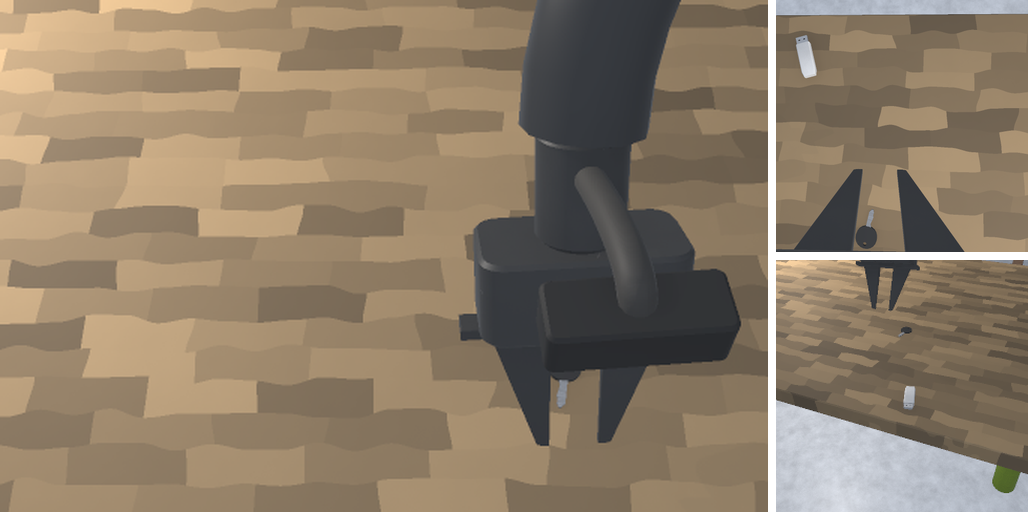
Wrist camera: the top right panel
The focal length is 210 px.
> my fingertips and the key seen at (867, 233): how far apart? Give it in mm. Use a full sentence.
The gap between the jaw tips and the key seen at (867, 233) is about 114 mm.
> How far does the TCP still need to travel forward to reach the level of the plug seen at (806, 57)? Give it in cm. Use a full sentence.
The forward offset of the plug seen at (806, 57) from the gripper's fingertips along the gripper's pointing direction is 13.3 cm.
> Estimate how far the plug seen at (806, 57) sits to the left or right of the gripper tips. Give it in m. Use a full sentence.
Lining my fingers up with the plug seen at (806, 57) takes a sideways move of 0.090 m to the left.
